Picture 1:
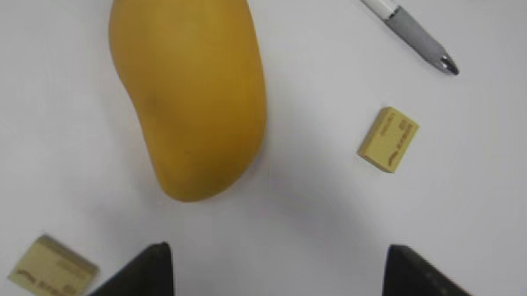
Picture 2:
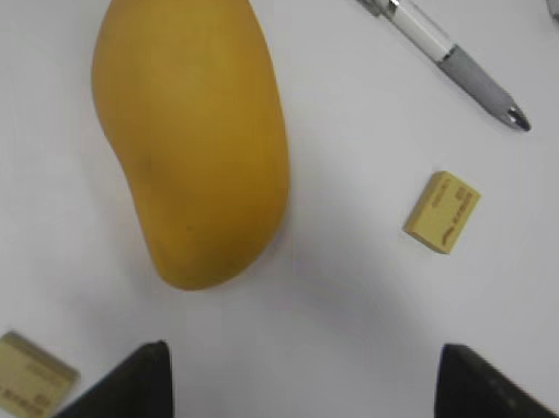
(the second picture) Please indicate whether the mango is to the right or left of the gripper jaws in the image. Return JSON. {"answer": "left"}
